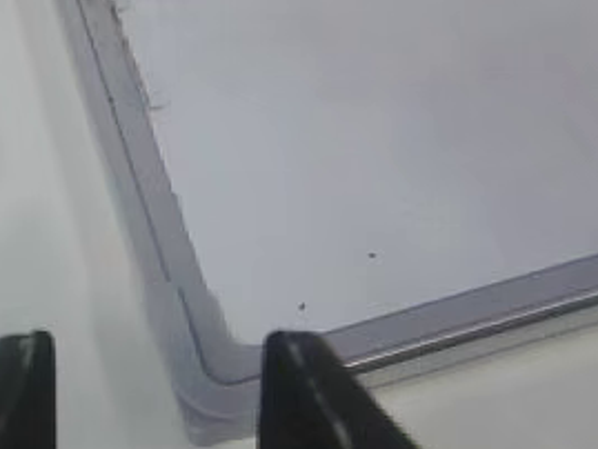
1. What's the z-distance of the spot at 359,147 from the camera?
36.7 cm from the camera.
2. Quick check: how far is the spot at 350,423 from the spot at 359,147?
Around 27.2 cm.
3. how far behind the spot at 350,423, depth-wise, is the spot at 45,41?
by 29.7 cm
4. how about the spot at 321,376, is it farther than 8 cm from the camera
yes
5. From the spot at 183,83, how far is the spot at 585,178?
approx 13.4 cm
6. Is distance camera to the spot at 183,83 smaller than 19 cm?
no
